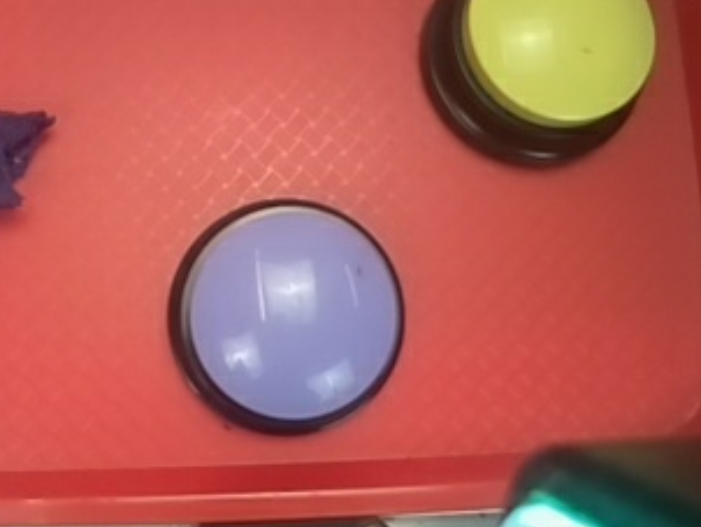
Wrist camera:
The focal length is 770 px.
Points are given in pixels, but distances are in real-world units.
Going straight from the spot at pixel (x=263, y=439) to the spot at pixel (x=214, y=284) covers seven centimetres.
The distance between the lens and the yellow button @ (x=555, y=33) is twenty-nine centimetres.
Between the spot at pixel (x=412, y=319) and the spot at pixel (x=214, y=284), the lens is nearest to the spot at pixel (x=214, y=284).
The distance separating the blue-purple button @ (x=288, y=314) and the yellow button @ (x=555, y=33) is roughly fourteen centimetres.
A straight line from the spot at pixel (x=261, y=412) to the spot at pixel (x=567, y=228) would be fourteen centimetres long.
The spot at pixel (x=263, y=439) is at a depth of twenty-nine centimetres.
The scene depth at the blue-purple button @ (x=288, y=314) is twenty-six centimetres.
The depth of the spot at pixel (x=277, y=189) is thirty centimetres.
